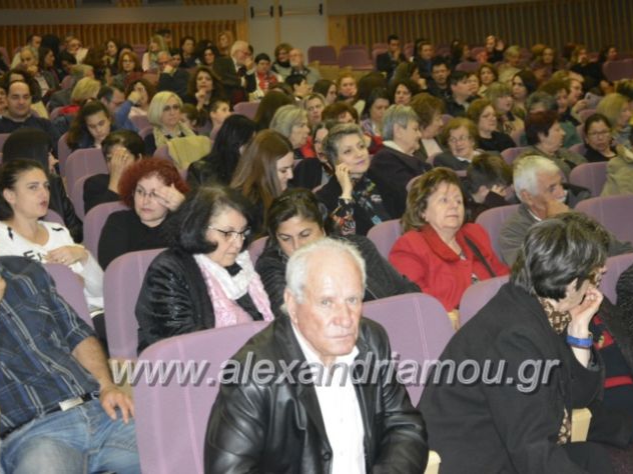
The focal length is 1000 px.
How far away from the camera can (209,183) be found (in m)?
3.42

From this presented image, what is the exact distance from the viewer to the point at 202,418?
2446 mm

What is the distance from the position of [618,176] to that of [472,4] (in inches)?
441

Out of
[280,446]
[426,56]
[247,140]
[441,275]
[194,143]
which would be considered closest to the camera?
[280,446]

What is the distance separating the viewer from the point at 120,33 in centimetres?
1653

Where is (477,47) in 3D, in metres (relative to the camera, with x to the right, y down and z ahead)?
(2.39, -2.83, 14.82)

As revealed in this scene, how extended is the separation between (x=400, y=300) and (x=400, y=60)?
11.1m

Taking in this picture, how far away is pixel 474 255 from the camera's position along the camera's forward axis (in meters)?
3.99

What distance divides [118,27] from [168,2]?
3.03 feet

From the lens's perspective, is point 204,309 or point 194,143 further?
point 194,143

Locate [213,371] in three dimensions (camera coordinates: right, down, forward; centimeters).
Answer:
(-26, 34, 248)

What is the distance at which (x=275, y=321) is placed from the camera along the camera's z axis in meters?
2.31

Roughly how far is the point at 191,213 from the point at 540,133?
12.4 feet

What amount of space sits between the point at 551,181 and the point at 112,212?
6.18ft

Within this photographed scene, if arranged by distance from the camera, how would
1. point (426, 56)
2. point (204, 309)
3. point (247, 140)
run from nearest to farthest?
point (204, 309) → point (247, 140) → point (426, 56)

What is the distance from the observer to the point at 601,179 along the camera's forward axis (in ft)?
18.9

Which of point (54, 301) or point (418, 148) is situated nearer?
point (54, 301)

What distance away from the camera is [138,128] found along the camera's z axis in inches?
308

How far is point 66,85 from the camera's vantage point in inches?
432

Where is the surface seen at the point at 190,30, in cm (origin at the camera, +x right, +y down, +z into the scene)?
(-209, -344, 1660)

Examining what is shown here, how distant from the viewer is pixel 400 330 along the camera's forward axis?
9.10ft

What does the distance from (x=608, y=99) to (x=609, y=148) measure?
1033 mm

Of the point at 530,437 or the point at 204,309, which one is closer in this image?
the point at 530,437
